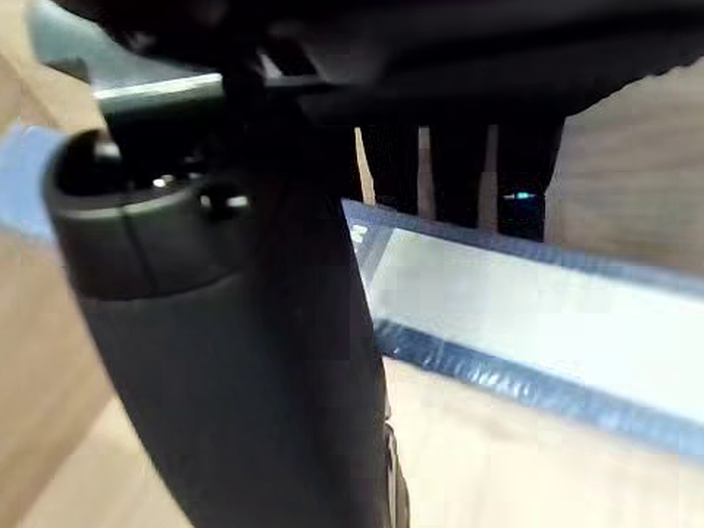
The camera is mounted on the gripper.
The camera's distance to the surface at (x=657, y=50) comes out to 49 mm.
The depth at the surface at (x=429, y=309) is 98 mm.
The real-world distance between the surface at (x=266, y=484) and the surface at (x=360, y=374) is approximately 21 mm.
